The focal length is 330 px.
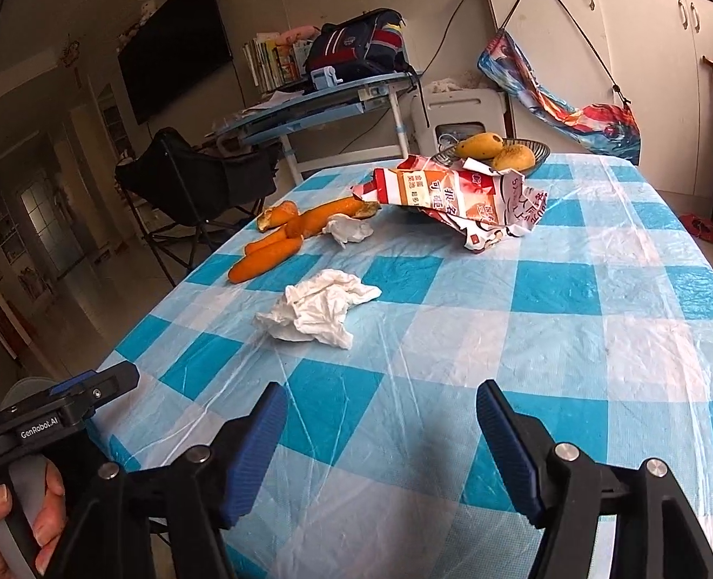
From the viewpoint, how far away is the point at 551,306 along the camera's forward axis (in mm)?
166

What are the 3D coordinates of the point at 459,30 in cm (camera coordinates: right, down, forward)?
(40.4, -110.1, 103.0)

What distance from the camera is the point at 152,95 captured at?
1793 mm

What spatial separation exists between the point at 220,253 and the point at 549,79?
1173 millimetres

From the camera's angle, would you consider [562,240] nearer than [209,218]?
Yes

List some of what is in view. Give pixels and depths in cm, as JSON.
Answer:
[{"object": "orange peels", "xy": [273, 250], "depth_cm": 30.2}, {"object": "dark bowl", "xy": [540, 150], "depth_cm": 32.5}]

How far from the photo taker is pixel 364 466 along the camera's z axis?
0.125 metres

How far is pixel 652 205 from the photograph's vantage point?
0.695 feet

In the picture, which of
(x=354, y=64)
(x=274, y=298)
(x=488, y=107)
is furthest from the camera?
(x=488, y=107)

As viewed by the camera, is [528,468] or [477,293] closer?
[528,468]

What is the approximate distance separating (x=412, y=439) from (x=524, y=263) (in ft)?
0.477

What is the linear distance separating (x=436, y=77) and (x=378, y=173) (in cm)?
131.9

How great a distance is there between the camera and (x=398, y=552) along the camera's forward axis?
0.089 m

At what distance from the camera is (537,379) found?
132 millimetres

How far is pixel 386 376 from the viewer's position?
164mm

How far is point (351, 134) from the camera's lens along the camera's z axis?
4.980 ft

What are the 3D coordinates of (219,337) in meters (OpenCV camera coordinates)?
(-0.105, 0.036, 0.237)

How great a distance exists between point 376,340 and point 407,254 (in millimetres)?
94
